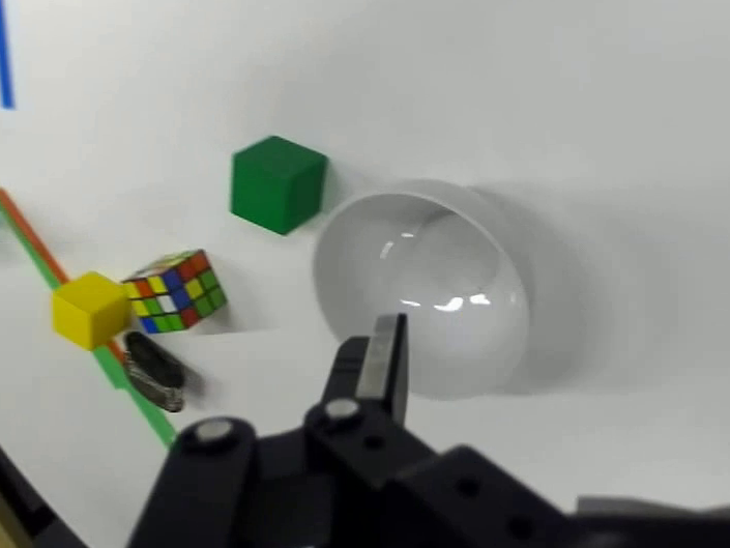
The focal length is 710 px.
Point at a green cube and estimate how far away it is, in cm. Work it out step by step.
Pixel: (278, 176)
Edges: (233, 166), (320, 201)
Size in the image = √((320 − 233)² + (201 − 166)²) = 94 px
True size ≈ 6.9 cm
Distance from the camera = focal length × true size / size in the image = 710 × 6.9 / 94 = 52.1 cm
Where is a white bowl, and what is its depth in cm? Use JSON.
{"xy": [411, 256], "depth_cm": 54.7}
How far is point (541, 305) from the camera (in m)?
0.52
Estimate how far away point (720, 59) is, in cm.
40.1
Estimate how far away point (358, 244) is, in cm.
53.9
